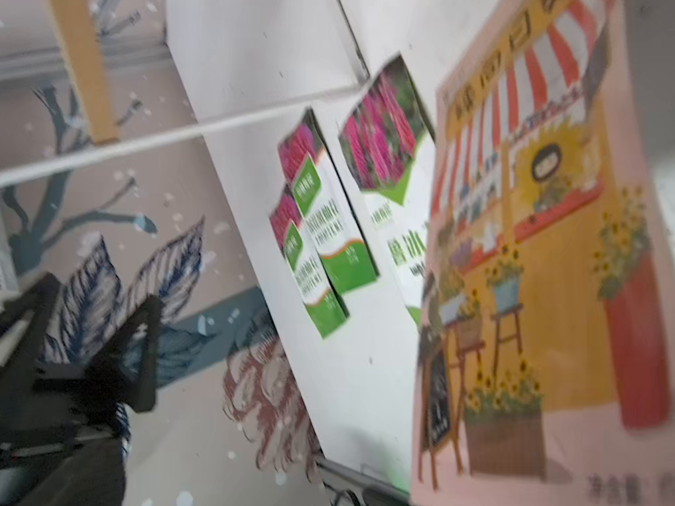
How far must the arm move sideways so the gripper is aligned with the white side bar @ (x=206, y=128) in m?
left: 0.069 metres

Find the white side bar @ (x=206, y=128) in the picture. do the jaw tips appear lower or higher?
lower

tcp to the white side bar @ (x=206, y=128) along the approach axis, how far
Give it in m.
0.170 metres

